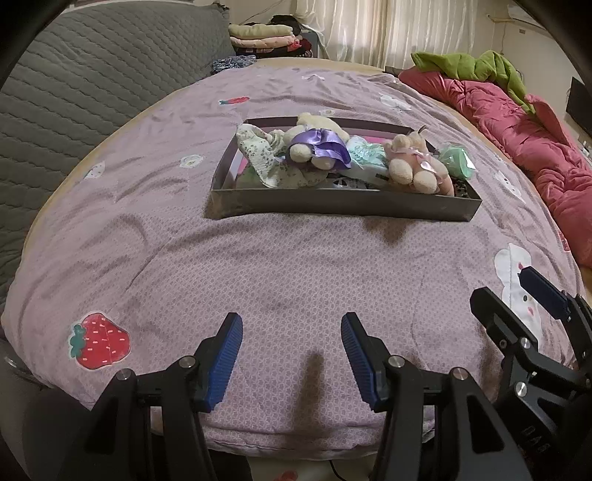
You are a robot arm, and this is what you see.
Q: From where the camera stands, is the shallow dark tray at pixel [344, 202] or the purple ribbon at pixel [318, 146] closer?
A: I'd say the purple ribbon.
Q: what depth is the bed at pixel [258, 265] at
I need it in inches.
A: About 7.4 in.
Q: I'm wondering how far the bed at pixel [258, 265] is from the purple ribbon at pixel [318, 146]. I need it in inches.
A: Around 4.4 in.
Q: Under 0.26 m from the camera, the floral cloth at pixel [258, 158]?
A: yes
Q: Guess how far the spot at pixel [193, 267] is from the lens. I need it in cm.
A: Its depth is about 18.2 cm.
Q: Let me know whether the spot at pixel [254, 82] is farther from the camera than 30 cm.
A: yes
